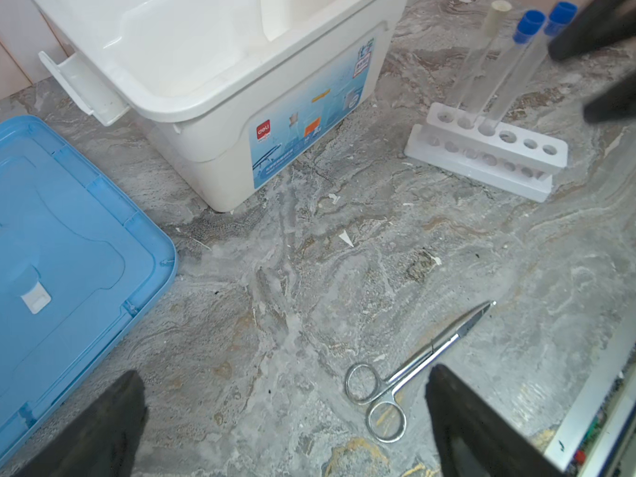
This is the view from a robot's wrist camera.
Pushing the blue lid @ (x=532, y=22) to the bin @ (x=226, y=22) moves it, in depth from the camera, farther
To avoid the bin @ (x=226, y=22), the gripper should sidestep right.
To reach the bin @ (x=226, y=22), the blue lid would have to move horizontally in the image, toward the left.
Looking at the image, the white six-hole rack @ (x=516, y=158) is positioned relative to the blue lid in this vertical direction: down.
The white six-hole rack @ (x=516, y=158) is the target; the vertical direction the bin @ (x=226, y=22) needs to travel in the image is down.
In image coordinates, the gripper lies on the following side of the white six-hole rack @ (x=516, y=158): left.
